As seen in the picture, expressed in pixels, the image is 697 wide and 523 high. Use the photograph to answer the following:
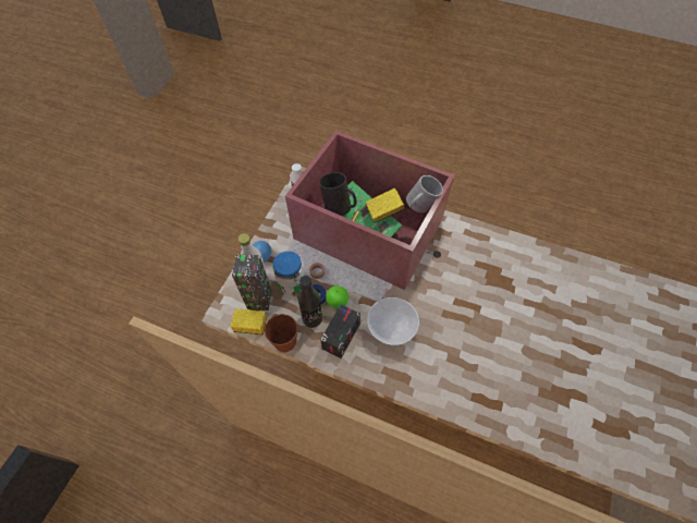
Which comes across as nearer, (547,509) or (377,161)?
(547,509)

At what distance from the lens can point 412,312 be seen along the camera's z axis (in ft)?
4.361

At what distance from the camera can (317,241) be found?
1.434 meters

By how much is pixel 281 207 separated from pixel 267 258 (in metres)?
0.226

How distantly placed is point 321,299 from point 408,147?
166.9cm

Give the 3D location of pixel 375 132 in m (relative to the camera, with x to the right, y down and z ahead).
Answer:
(0.164, -0.798, 2.836)

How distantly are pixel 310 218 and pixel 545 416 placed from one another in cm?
83.0

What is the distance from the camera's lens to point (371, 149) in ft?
4.659

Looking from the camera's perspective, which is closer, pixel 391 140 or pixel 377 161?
pixel 377 161

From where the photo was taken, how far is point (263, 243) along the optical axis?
1419 millimetres

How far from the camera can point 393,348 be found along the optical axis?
4.287 ft

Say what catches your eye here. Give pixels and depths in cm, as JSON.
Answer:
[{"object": "sponge", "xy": [248, 321], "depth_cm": 130.8}, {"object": "mug", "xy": [420, 196], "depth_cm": 128.7}, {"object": "cup", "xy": [281, 332], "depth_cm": 132.9}, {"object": "box", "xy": [340, 331], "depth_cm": 125.2}]

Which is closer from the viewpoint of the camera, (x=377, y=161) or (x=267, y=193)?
(x=377, y=161)

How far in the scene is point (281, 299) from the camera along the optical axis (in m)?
1.390

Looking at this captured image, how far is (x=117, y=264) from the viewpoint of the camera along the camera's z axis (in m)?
2.357

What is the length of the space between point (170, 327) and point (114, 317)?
28.5 cm

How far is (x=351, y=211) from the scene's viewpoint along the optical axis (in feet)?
4.832

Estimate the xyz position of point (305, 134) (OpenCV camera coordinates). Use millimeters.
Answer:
(-266, -785, 2833)
